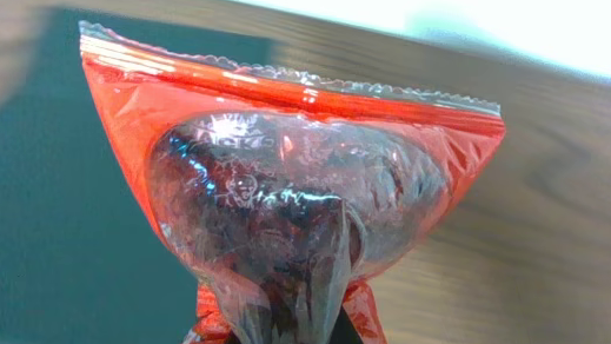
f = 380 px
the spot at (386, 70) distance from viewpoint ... 30 centimetres
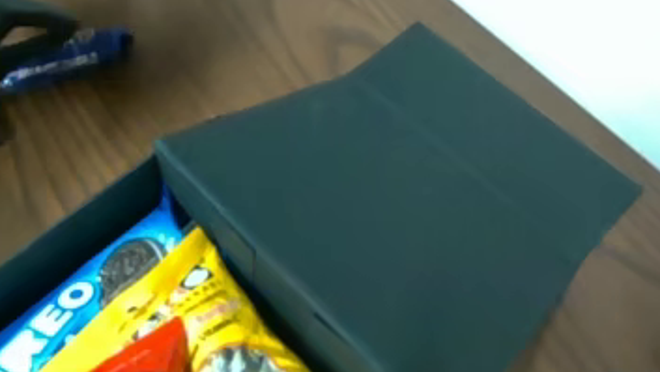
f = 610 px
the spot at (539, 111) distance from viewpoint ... 45 centimetres
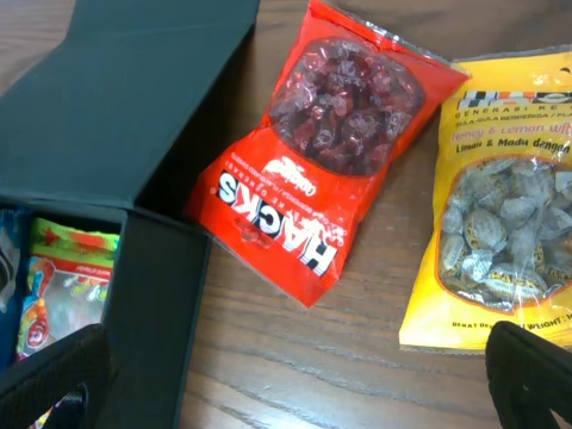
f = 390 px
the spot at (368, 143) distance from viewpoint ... 22 centimetres
